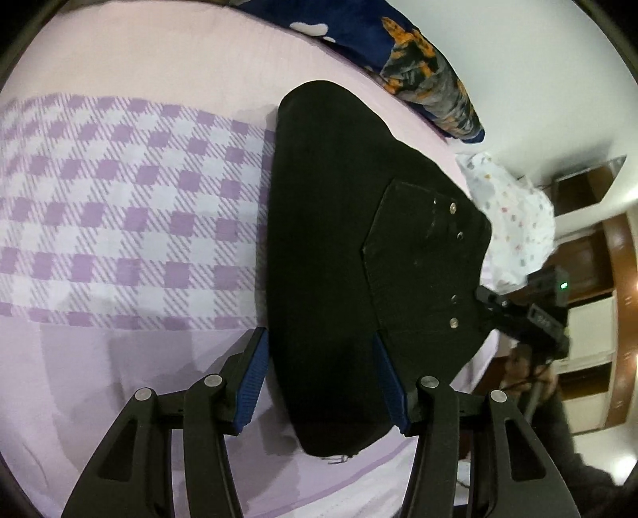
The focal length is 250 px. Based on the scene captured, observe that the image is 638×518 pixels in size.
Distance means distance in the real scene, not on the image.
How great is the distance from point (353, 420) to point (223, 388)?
8.1 centimetres

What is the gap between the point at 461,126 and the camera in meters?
0.438

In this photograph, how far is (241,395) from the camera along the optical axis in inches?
2.81

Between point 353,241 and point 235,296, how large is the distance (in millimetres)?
74

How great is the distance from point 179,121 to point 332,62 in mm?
267

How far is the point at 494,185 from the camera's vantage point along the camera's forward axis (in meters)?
0.728

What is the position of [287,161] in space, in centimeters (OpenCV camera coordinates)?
(-1.9, -6.5, 13.8)

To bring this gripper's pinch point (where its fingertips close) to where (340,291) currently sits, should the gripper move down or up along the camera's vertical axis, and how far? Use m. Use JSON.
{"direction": "up", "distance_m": 0.023}

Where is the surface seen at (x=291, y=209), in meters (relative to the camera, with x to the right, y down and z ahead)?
(-0.015, -0.033, 0.133)

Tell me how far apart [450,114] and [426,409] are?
570 millimetres

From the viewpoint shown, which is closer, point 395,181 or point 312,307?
point 312,307

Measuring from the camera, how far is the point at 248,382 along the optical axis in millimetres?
80

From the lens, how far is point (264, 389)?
0.118 meters

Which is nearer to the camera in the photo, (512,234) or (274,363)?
(274,363)

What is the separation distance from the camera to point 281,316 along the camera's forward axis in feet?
0.398

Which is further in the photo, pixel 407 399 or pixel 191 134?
pixel 191 134

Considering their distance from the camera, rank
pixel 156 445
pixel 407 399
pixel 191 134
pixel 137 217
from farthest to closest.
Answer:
pixel 191 134 → pixel 137 217 → pixel 407 399 → pixel 156 445

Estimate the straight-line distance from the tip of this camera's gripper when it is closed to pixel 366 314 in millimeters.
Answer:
29

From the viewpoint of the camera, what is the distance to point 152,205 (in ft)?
0.333

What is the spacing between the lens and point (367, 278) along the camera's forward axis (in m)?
0.143

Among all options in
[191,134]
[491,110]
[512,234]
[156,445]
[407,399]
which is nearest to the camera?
[156,445]

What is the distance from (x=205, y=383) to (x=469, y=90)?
0.787m

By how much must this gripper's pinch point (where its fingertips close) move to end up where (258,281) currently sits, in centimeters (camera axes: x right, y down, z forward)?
(-3.3, -2.8, 0.3)

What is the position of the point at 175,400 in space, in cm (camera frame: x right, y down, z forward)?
(-5.0, 4.6, 6.6)

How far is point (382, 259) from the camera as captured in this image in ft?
0.498

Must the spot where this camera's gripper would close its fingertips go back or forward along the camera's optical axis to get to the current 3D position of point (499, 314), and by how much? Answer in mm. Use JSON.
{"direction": "forward", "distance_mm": 96}

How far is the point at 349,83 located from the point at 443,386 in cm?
35.8
